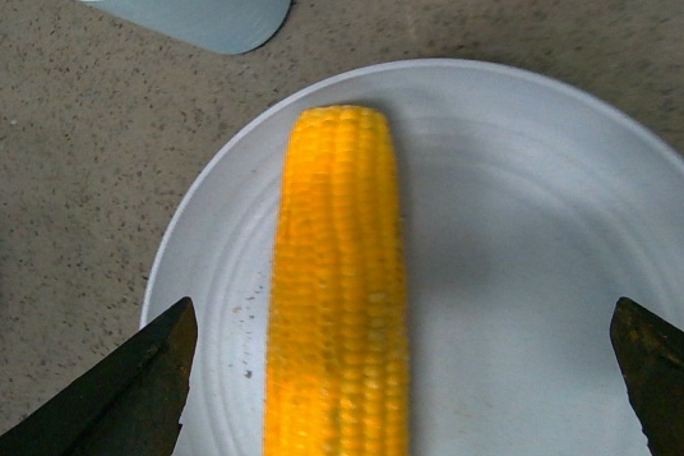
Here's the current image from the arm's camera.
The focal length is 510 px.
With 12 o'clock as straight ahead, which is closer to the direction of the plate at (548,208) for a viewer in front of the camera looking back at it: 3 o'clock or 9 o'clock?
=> 9 o'clock
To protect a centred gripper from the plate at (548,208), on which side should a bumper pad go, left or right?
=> right
